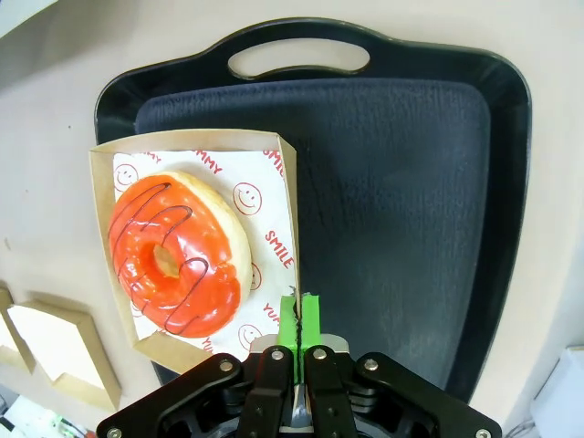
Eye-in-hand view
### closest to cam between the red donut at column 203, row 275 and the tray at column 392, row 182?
The red donut

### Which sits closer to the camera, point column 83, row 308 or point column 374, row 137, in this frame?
Point column 374, row 137

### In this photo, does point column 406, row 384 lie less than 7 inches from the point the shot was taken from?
Yes

